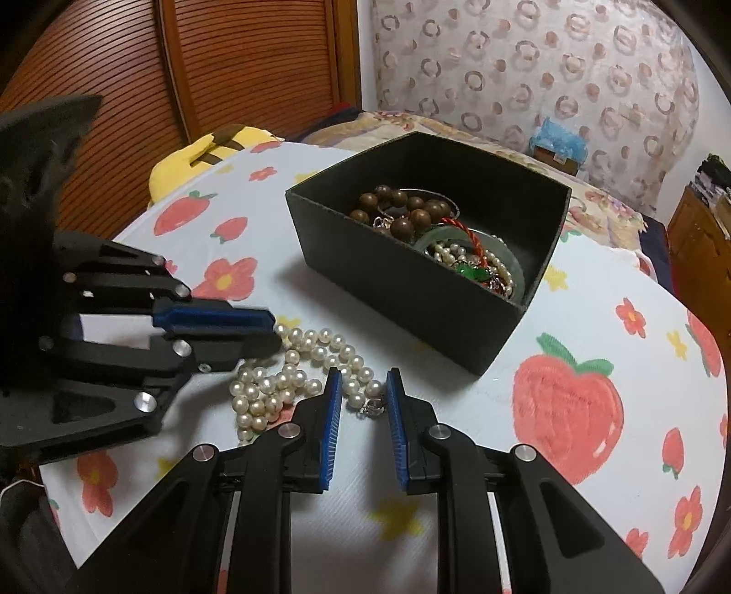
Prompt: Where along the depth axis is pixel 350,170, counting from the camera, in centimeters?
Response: 16.1

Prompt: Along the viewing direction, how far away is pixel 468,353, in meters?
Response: 0.120

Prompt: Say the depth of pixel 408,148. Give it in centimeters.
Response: 18.9

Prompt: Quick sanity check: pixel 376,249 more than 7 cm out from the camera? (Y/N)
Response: Y

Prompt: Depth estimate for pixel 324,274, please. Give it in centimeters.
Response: 17.2

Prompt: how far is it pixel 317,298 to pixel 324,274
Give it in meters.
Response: 0.016

